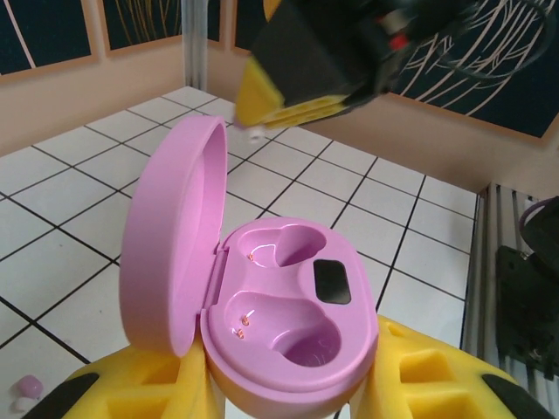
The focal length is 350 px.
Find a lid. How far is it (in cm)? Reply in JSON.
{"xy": [175, 214], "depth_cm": 5.5}
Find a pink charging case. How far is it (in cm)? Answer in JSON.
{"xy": [276, 296], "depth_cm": 8.1}
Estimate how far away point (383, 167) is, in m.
0.680
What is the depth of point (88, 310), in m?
0.362
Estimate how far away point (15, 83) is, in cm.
52.8
